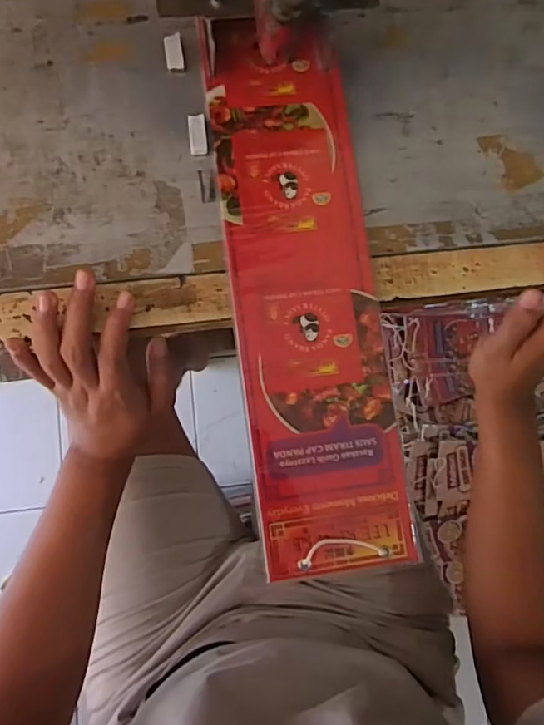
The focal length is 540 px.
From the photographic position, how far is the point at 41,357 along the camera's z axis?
1.240ft

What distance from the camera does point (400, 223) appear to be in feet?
1.347

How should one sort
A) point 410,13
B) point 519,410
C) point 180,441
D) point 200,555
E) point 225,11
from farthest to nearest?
point 180,441 > point 200,555 > point 519,410 > point 410,13 > point 225,11

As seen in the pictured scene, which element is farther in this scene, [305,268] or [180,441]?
[180,441]

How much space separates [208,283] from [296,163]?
112mm

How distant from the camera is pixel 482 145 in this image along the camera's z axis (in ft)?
1.397

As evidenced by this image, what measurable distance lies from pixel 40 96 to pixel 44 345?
0.185 metres

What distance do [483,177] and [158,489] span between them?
457 mm

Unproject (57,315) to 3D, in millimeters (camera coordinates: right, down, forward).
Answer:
(-146, -32, 370)

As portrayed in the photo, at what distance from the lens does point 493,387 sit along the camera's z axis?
0.482 metres

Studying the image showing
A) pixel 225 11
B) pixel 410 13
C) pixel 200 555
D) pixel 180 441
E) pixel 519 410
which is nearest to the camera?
pixel 225 11

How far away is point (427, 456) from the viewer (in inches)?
44.44

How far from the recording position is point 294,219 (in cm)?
39.9

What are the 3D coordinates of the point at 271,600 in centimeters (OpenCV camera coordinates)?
(0.0, 23.6, 53.9)

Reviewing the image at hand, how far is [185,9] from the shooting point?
1.243 ft

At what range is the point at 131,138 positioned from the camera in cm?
39.9

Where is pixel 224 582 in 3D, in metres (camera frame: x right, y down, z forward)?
(-0.049, 0.227, 0.561)

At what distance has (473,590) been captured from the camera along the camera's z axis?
518 millimetres

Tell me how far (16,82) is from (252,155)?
180 millimetres

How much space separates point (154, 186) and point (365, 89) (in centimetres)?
17.8

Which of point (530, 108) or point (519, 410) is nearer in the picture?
point (530, 108)

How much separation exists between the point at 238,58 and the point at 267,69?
2.3 cm

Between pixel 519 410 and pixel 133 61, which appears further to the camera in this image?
pixel 519 410
